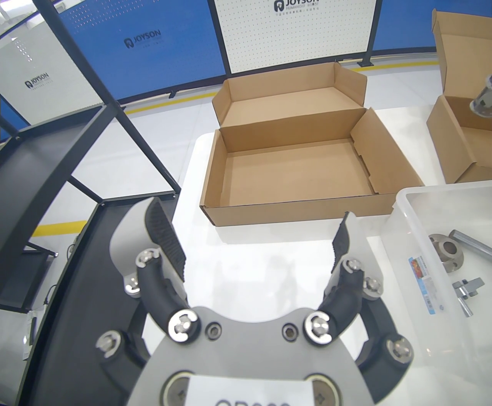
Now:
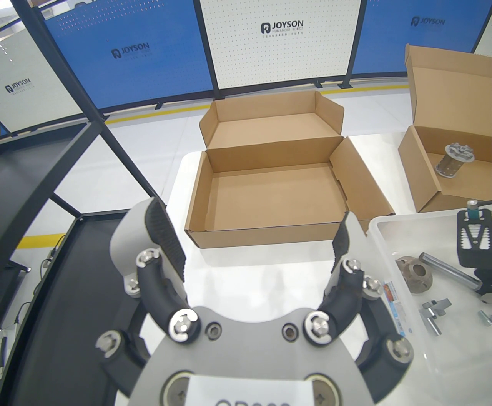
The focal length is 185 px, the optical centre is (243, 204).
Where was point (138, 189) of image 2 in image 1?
[156, 175]
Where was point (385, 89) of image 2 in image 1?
[409, 66]
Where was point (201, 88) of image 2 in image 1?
[214, 74]
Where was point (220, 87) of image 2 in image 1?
[232, 71]
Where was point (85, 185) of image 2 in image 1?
[106, 175]
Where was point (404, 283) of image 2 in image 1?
[436, 257]
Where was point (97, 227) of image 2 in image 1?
[117, 212]
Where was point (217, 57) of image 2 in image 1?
[229, 40]
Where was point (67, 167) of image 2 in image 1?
[85, 148]
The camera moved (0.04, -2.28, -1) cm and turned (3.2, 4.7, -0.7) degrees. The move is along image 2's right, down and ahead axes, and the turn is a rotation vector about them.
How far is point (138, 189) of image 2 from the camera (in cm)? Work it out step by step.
Same point in image 1: (156, 175)
Lens distortion: small
Without the rotation = (156, 175) rotated by (-3.2, -4.7, 0.7) degrees = (138, 183)
Parallax in y = 183 − 189 = -6 px, too small to triangulate
Depth ≈ 123.6 cm
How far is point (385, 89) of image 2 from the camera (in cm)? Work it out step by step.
Same point in image 1: (409, 66)
Lens distortion: too large to triangulate
Depth ≈ 188.1 cm
